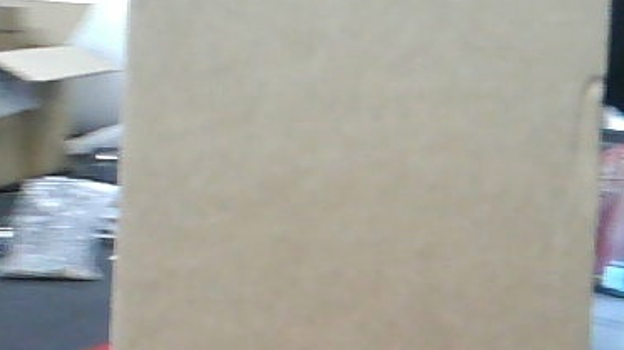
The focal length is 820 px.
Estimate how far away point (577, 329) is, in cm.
8.1
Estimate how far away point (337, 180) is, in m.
0.080
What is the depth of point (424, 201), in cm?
8.0
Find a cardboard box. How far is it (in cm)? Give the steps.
Position in the image: (350, 292)
Opposite edges: (114, 297), (589, 321)
Apparent span = √((589 − 114)² + (321 − 297)²) = 476 px
True span ≈ 4.7 cm
Distance = focal length × true span / apparent span = 820 × 4.7 / 476 = 8.1 cm
